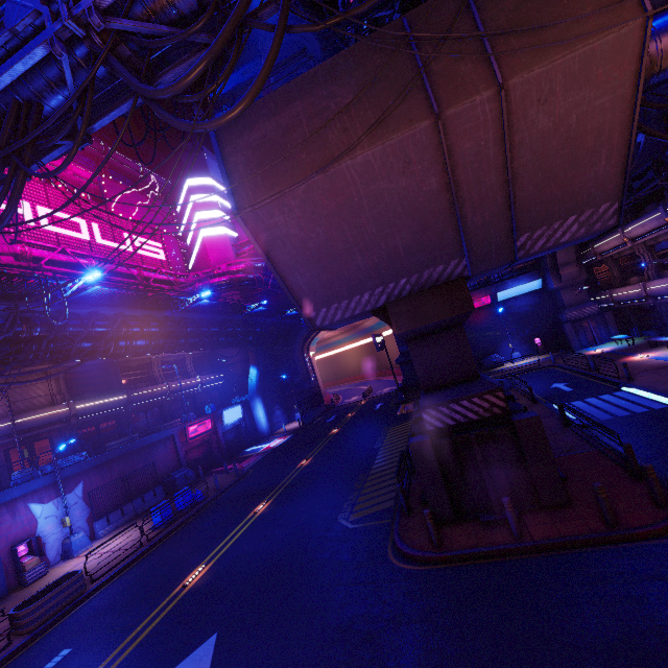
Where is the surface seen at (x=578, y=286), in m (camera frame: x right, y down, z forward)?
(24.18, -4.69, 33.00)

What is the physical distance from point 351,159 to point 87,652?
16.3m

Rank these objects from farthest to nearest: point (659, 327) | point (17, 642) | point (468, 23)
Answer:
point (659, 327) → point (17, 642) → point (468, 23)

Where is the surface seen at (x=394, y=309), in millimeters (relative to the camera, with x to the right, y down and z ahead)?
(2093, -855, 11648)

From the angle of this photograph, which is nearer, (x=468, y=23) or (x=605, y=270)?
(x=468, y=23)

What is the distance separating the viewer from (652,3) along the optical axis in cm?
859

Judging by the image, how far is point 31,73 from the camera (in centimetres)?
776

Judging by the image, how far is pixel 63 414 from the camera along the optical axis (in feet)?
83.1

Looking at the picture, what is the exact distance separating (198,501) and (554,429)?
2051 cm

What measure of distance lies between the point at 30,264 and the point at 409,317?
92.1 feet

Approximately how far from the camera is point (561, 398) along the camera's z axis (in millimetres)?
20266

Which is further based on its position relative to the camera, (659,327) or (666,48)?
(659,327)

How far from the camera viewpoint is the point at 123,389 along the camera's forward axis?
103 feet

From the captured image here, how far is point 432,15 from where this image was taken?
7.95 meters

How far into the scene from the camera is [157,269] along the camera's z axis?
3616cm

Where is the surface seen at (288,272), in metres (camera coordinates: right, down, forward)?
(-1.48, -1.99, 10.87)

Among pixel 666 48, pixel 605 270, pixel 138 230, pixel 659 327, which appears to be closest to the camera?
pixel 666 48

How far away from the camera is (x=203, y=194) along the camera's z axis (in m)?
47.3

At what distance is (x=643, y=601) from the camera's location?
650 cm

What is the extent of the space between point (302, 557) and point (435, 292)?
10.3 m

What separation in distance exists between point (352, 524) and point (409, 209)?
11516 millimetres

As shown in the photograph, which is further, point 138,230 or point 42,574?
point 138,230

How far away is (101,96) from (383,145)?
12877mm
